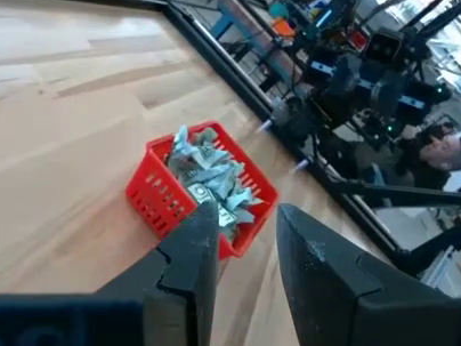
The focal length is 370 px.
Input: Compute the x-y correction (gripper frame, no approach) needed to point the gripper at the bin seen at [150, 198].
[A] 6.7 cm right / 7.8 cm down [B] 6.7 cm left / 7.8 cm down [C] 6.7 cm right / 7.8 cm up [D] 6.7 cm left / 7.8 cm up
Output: B
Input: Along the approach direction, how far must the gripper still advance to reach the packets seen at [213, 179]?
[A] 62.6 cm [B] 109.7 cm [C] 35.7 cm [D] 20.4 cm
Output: D
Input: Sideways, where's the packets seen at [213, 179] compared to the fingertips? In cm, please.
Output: 1.5 cm left
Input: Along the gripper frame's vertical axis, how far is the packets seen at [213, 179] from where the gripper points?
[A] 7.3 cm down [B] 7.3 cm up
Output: A
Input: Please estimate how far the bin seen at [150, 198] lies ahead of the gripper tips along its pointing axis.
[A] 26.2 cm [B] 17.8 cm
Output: B
